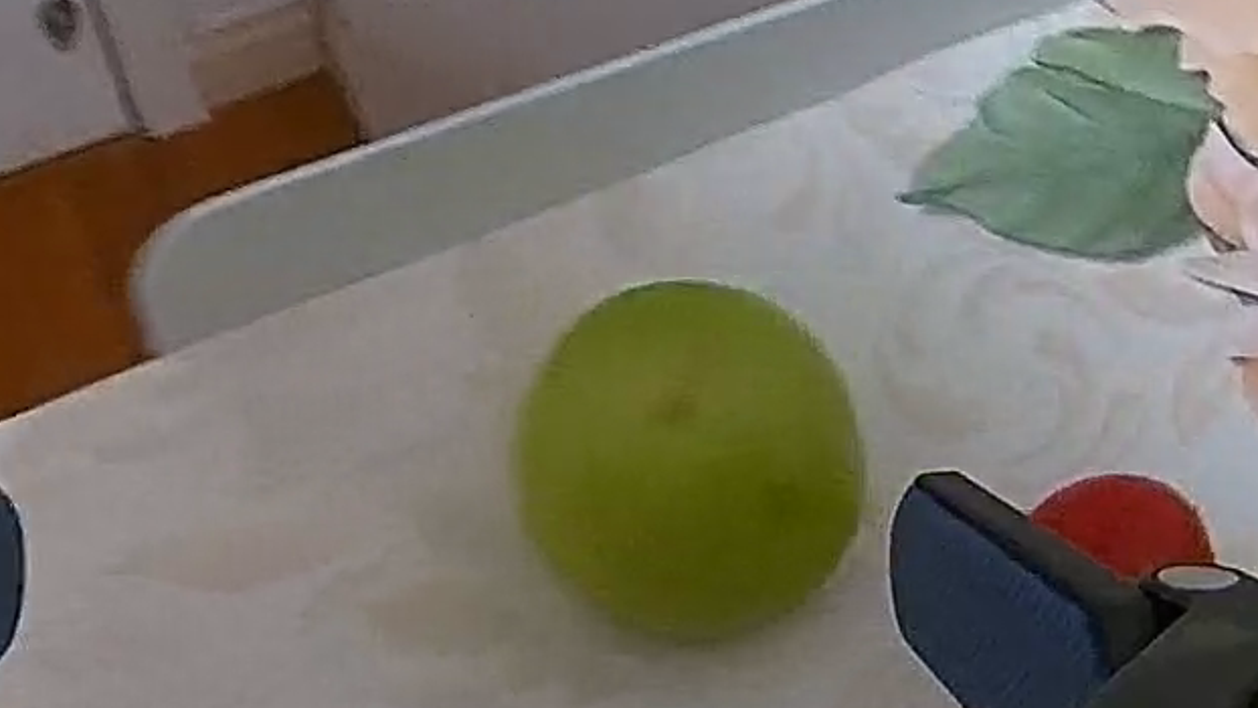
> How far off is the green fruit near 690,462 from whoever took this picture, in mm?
197 mm from the camera.
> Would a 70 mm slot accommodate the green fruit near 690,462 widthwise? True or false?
True.
